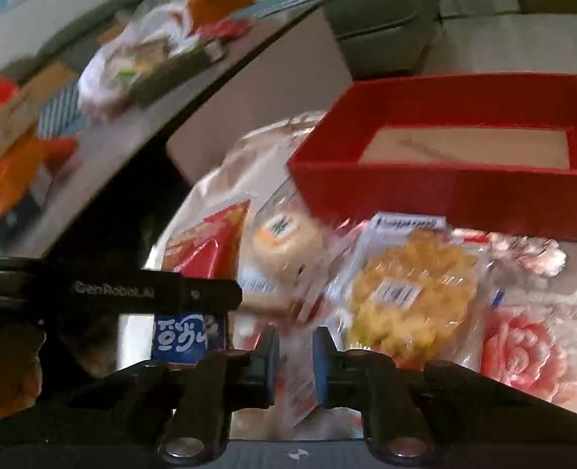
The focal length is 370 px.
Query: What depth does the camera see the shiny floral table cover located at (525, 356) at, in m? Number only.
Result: 0.223
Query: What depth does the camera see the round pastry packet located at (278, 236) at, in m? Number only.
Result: 0.322
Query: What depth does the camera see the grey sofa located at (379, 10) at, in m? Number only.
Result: 0.818
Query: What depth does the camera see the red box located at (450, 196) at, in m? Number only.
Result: 0.281
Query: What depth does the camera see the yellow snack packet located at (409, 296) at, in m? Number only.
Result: 0.235
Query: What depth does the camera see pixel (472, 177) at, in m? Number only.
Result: 0.259
